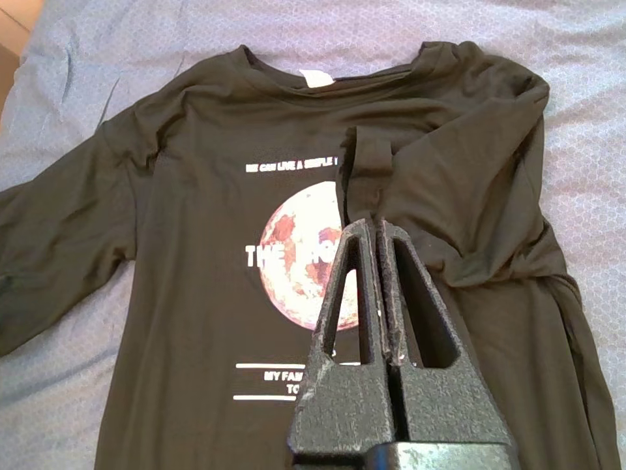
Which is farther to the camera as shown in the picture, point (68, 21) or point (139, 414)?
point (68, 21)

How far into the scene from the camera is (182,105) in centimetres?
44.3

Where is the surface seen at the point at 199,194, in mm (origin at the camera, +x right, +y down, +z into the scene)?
(-112, -41, 425)

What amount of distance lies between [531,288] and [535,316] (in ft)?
0.07

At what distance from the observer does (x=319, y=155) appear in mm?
407

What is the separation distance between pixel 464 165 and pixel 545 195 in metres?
0.08

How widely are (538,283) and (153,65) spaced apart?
0.46 meters

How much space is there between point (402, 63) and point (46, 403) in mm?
484

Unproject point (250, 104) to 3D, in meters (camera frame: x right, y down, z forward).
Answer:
(-0.064, -0.134, 0.435)

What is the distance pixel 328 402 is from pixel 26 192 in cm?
51.4

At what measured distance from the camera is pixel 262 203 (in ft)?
1.35

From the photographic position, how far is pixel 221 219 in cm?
41.6

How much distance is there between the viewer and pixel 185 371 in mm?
387

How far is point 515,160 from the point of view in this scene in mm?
360

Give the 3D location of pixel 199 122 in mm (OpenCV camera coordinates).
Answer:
(-117, -116, 441)

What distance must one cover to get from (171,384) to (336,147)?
0.877ft

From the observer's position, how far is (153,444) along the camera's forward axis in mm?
377

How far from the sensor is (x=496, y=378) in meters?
0.32

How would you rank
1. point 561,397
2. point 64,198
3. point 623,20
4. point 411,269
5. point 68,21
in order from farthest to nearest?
point 68,21
point 64,198
point 623,20
point 561,397
point 411,269

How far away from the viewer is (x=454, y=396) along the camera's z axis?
74mm

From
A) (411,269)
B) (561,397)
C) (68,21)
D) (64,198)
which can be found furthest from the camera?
(68,21)

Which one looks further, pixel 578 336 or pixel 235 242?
pixel 235 242

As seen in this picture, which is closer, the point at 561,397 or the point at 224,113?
the point at 561,397
